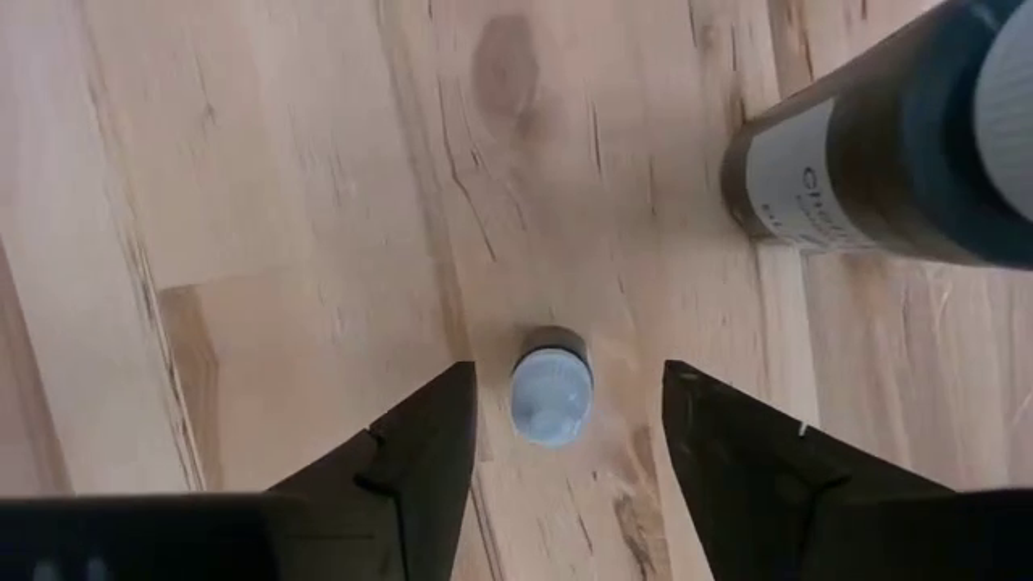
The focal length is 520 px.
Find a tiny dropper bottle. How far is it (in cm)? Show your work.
Position in the image: (551, 397)
Edge pixels: (511, 384), (590, 388)
Span in pixels = sqrt((590 - 511)**2 + (388 - 384)**2) = 79 px
True span ~ 1.6 cm
Distance from the camera = focal length * true span / span in pixels = 520 * 1.6 / 79 = 10.5 cm
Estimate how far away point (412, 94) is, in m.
0.138
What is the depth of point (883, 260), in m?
0.129
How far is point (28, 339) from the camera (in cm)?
15.5
